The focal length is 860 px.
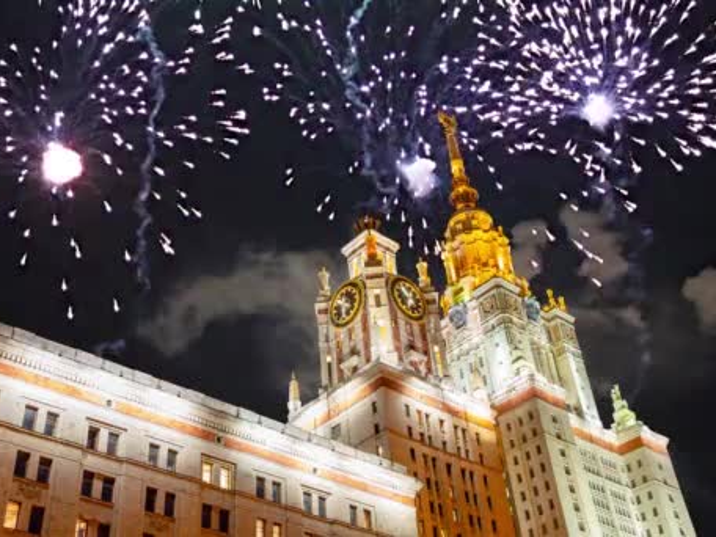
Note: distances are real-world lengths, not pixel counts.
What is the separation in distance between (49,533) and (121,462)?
7.01m

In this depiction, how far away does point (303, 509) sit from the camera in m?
67.1

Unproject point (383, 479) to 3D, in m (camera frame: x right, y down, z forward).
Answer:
(2.22, 18.05, 73.67)

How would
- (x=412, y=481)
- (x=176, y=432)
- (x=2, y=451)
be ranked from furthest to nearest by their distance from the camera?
1. (x=412, y=481)
2. (x=176, y=432)
3. (x=2, y=451)

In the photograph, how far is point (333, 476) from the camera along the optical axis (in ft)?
231

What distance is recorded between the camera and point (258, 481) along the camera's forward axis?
6591cm

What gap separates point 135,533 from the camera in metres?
56.5

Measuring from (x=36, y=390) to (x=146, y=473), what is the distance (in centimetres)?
921

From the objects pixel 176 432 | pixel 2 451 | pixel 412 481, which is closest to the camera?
pixel 2 451

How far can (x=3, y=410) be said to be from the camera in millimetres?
54563

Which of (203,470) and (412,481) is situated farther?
(412,481)

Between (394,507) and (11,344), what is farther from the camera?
(394,507)

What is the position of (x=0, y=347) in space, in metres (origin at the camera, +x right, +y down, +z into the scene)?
(-22.71, 5.04, 56.11)

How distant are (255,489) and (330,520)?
22.8ft

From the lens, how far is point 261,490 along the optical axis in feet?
216

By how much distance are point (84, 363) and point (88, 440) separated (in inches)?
206

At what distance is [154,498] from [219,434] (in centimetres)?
764

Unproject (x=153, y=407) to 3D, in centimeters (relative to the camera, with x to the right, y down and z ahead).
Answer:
(-1462, 993, 6245)

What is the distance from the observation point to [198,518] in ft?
199

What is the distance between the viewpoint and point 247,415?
68.3m

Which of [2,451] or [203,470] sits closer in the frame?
[2,451]

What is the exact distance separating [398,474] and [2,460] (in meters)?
33.8

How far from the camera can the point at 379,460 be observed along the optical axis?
76.3m
